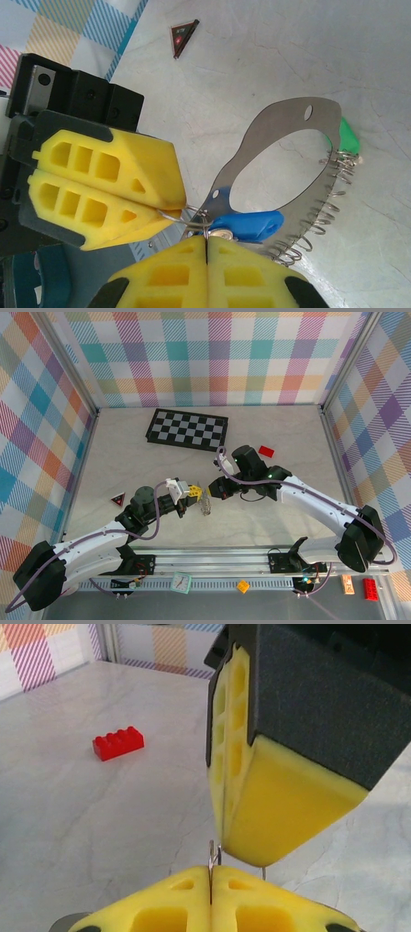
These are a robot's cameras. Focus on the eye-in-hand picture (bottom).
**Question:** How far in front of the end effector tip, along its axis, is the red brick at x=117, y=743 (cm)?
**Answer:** 38.0 cm

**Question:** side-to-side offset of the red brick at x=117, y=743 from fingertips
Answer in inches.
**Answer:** 4.9 in left

